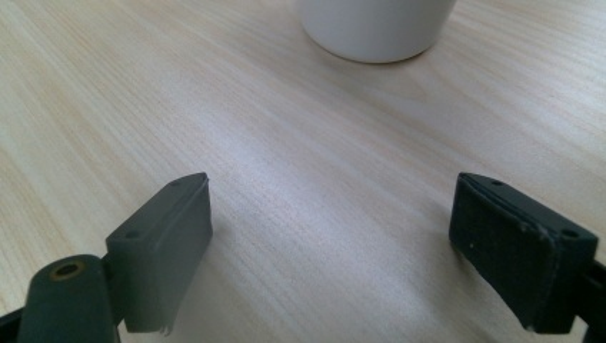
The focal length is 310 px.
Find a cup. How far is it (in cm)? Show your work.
Position in the image: (373, 32)
Edges: (308, 31), (439, 31)
Size in the image = 439 - 308 = 131 px
True size ~ 5.7 cm
Distance from the camera = focal length * true size / size in the image = 310 * 5.7 / 131 = 13.5 cm
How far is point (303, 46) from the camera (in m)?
0.148
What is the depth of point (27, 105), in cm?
13.2
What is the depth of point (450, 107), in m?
0.129
